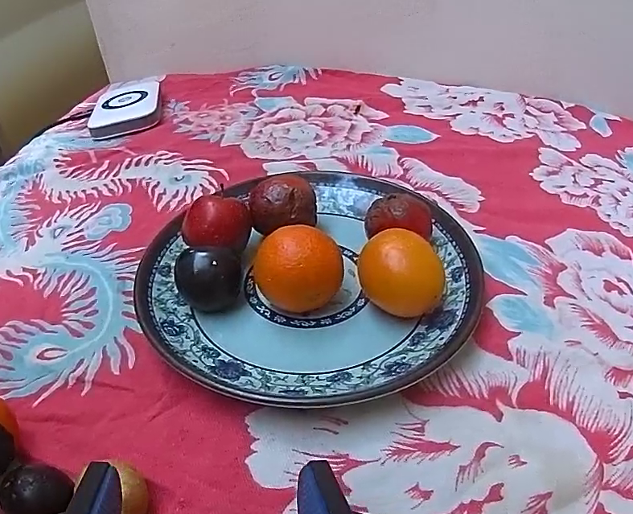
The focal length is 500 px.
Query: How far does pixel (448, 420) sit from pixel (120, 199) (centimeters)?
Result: roughly 23.2cm
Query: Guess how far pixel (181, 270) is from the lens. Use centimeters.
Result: roughly 19.7cm
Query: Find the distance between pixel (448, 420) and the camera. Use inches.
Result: roughly 6.4in
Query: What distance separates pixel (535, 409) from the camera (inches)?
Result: roughly 6.5in
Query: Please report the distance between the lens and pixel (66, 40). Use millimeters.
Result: roughly 1457mm
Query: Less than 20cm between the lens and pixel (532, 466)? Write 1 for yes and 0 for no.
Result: 1
